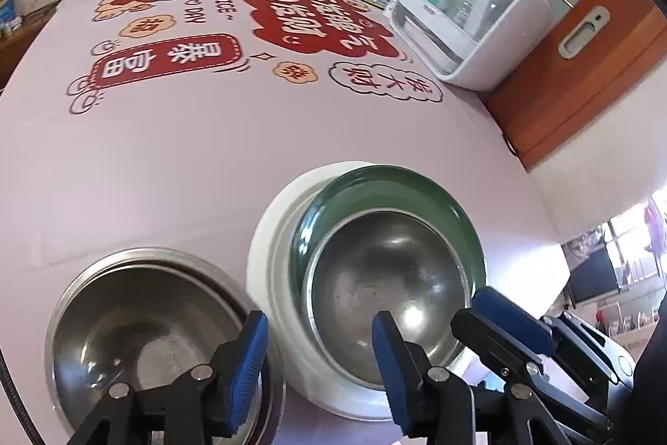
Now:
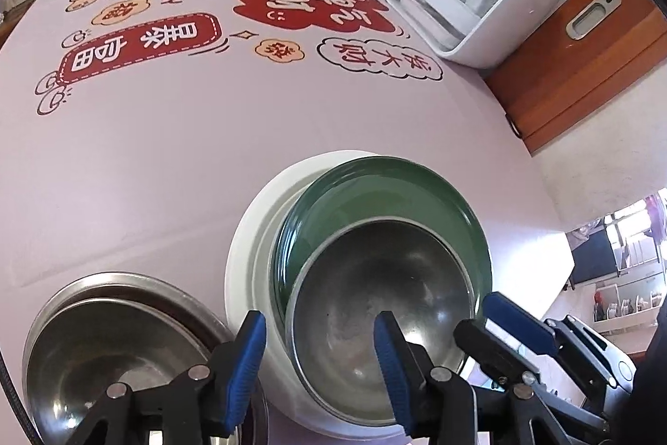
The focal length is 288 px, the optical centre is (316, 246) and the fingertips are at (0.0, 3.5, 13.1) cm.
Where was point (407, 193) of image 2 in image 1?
[409, 197]
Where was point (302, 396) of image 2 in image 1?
[314, 371]
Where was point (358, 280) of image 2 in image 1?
[366, 263]
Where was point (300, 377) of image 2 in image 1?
[317, 348]
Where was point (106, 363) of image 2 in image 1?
[132, 331]
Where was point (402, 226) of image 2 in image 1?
[404, 217]
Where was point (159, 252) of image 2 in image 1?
[184, 241]
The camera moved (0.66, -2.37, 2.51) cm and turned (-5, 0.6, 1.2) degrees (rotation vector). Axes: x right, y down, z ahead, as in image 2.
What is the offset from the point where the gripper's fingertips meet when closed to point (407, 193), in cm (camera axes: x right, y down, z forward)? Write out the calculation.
Same point in image 1: (409, 197)
Lens distortion: small
With the camera's turn undone = (409, 197) rotated by (5, -0.6, -1.2) degrees = (406, 169)
Parallax in y = 169 - 193 = -24 px
Pixels from centre = 169 - 246 = -77 px
Depth = (focal length * move down - pixels from centre * move ahead) / parallax = (288 * (-2.37) - (-77) * 2.51) / (-24) = (-682.56 - (-193.27)) / (-24) = -489.29 / (-24) = 20.4 cm
Right of the camera: about 6.8 cm
Down from the camera: about -4.0 cm
Offset = (right, down, depth) - fingertips = (6.8, -4.0, 20.4) - (0.0, 3.5, 13.1) = (6.8, -7.5, 7.3) cm
Between the fingers? no
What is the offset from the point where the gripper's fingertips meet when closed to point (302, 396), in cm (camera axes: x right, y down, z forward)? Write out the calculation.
Same point in image 1: (314, 371)
Lens distortion: too large to triangulate
Estimated depth: about 16.3 cm
Right of the camera: about -0.9 cm
Down from the camera: about 9.4 cm
Offset = (right, down, depth) - fingertips = (-0.9, 9.4, 16.3) - (0.0, 3.5, 13.1) = (-0.9, 5.9, 3.2) cm
Between the fingers? no
